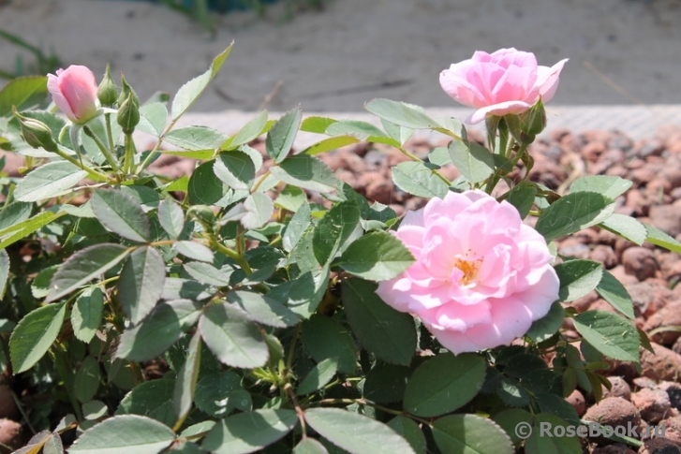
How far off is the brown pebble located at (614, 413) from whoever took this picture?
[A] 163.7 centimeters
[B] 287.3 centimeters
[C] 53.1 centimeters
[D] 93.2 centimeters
C
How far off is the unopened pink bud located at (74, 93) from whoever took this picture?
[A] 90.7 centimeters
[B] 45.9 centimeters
B
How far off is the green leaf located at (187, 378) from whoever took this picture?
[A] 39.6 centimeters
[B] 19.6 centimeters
A
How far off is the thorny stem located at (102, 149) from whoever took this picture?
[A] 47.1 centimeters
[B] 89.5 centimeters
A
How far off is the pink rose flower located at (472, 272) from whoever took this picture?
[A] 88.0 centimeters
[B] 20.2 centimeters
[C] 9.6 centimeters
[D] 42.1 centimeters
D
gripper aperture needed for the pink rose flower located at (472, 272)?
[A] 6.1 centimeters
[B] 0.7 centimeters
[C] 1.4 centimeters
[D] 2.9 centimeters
A
